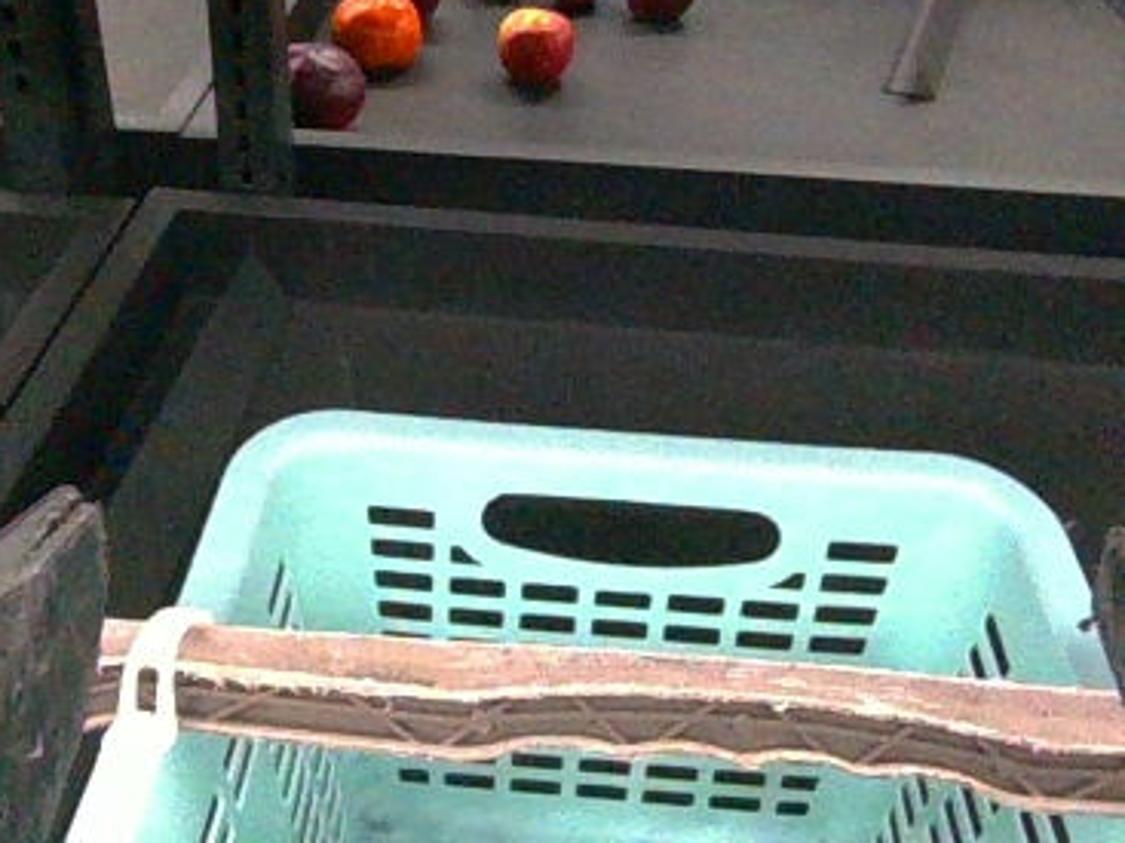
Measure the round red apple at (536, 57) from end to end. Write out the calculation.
True span ≈ 7.9 cm
Edge pixels: (536, 7), (536, 87)
Span in the image = 87 - 7 = 80 px
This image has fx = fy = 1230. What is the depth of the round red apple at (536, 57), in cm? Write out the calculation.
Distance from the camera = focal length × true span / span in the image = 1230 × 7.9 / 80 = 121.5 cm
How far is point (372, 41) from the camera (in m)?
1.183
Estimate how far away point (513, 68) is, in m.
1.220
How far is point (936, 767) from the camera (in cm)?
20.3
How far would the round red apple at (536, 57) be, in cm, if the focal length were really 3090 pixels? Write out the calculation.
Distance from the camera = focal length × true span / span in the image = 3090 × 7.9 / 80 = 305.1 cm
